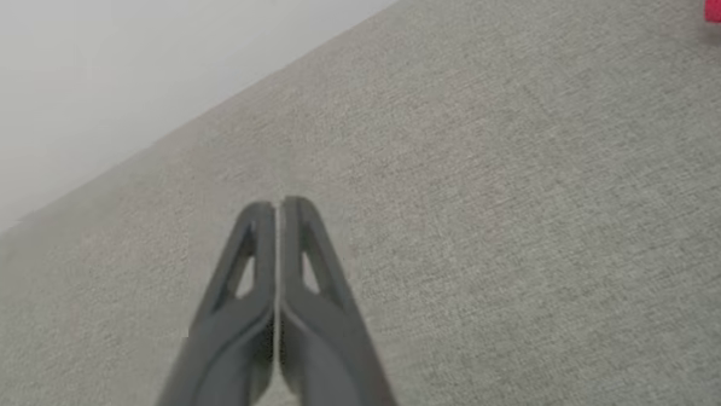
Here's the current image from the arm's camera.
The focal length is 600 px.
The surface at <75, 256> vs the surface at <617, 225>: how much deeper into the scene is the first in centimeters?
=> 16.3
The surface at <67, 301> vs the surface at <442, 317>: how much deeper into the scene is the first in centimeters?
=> 11.9
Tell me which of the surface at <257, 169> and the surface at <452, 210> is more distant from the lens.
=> surface at <257, 169>
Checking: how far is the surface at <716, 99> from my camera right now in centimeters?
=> 23.1
